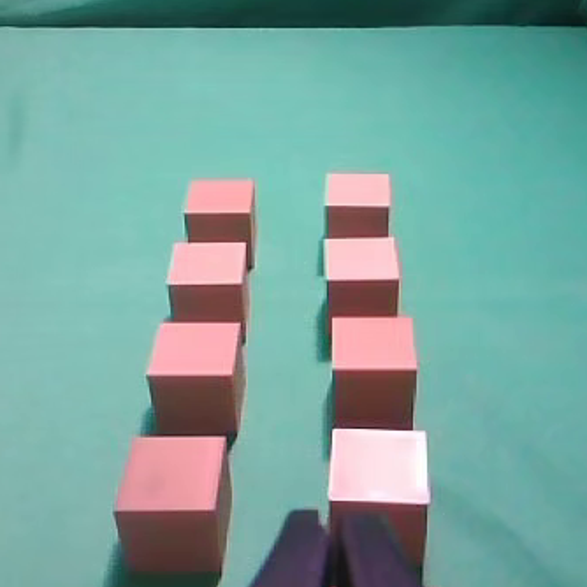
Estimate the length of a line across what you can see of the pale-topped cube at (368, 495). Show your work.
Physical size ≈ 3.0 cm
Edges: (328, 494), (430, 497)
Size in the image = √((430 - 328)² + (497 - 494)²) = 102 px
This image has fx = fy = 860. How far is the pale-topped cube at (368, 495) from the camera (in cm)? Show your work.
Depth = focal length · physical size / size in the image = 860 · 3.0 / 102 = 25.3 cm
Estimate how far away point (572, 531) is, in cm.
27.8
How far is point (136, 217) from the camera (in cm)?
42.6
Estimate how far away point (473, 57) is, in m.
0.599
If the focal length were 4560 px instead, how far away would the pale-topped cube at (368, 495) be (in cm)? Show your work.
Depth = focal length · physical size / size in the image = 4560 · 3.0 / 102 = 134.1 cm
